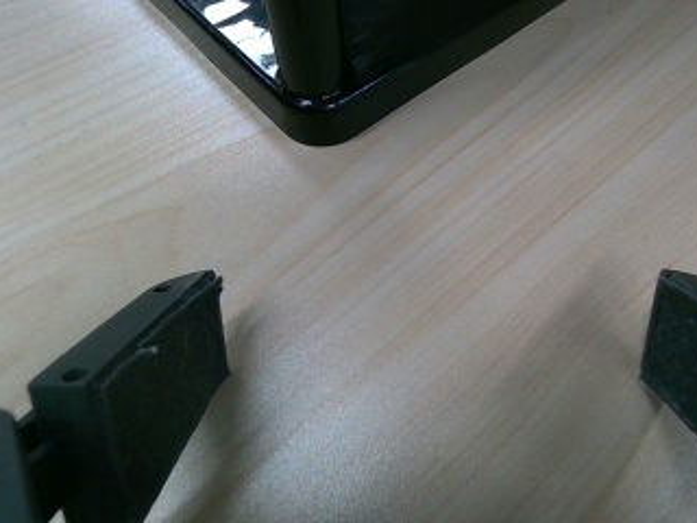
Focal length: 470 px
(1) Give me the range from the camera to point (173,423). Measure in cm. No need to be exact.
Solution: About 7 centimeters.
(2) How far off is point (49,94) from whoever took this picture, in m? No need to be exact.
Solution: About 0.14 meters.
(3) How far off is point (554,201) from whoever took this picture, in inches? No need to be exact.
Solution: About 5 inches.
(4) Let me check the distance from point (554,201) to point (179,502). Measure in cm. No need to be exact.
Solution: About 11 centimeters.
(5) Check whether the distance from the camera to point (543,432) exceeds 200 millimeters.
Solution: Nope.
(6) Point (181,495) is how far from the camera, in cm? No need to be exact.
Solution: About 9 centimeters.
